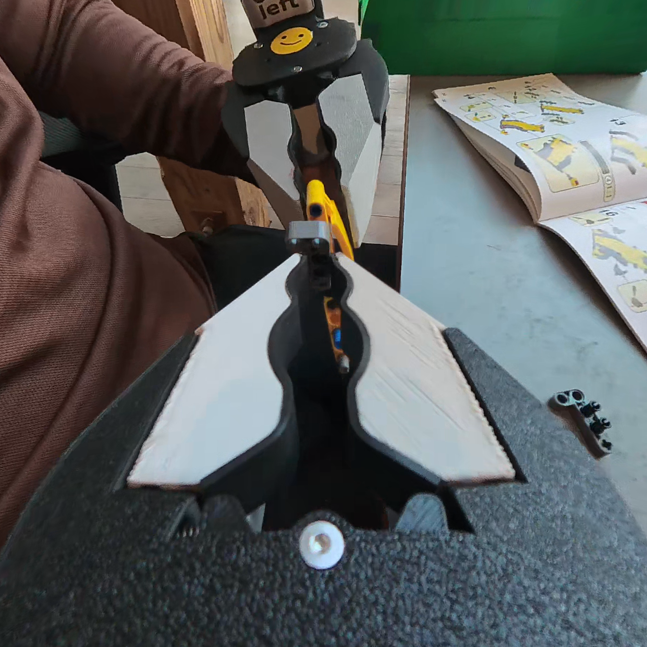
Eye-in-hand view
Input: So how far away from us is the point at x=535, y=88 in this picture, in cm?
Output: 35.4 cm
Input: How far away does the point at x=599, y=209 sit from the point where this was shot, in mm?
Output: 267 mm
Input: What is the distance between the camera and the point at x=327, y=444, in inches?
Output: 11.2 in
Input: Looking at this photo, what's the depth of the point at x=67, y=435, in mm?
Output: 184 mm
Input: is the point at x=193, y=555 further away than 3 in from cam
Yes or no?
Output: No
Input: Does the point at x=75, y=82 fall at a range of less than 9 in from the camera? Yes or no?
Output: No
